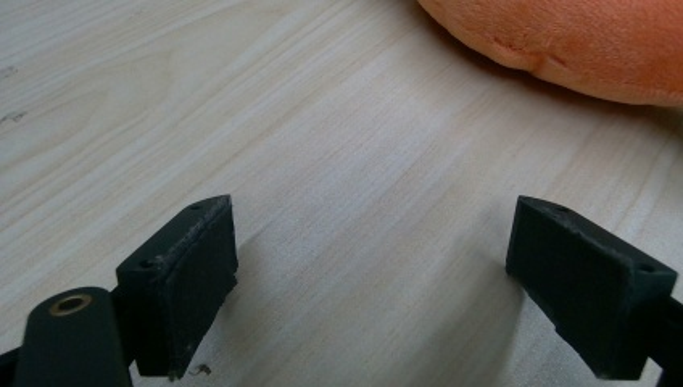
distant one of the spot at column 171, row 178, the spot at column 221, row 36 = The spot at column 221, row 36
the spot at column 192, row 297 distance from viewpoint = 6.9 centimeters
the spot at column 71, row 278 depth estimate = 10.5 centimeters
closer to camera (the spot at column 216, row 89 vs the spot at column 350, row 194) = The spot at column 350, row 194
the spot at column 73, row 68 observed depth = 14.5 centimeters
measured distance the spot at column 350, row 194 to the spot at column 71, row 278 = 8.9 centimeters
